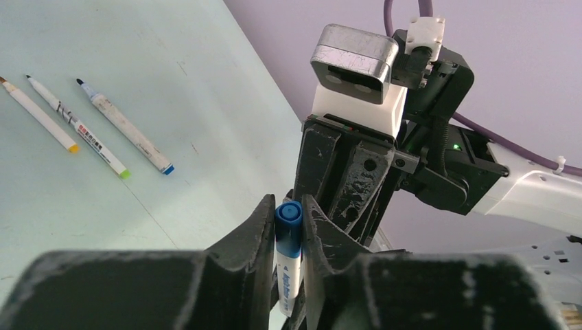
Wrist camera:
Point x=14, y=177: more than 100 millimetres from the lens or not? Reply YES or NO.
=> YES
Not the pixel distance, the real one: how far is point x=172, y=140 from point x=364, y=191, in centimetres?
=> 29.6 centimetres
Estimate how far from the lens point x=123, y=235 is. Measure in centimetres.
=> 29.5 centimetres
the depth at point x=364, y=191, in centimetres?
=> 17.8 centimetres
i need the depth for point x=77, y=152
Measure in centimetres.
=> 29.3 centimetres
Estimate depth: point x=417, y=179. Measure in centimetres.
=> 25.2 centimetres
